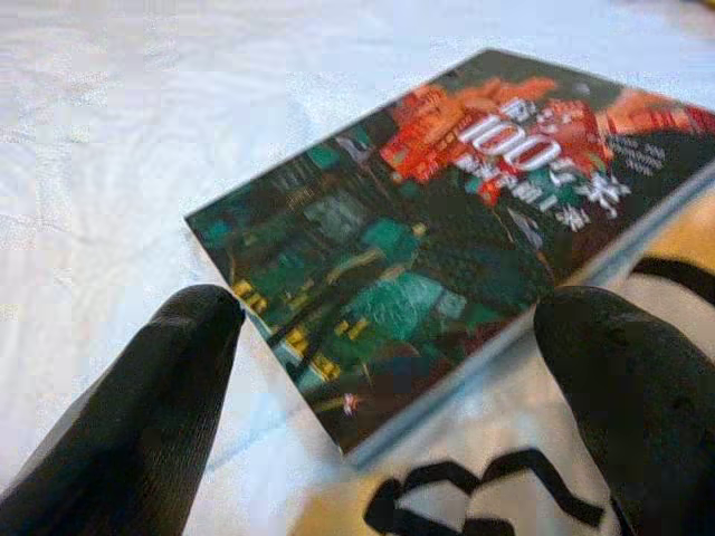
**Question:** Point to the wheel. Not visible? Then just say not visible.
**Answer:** not visible

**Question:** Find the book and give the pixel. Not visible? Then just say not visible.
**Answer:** (447, 223)

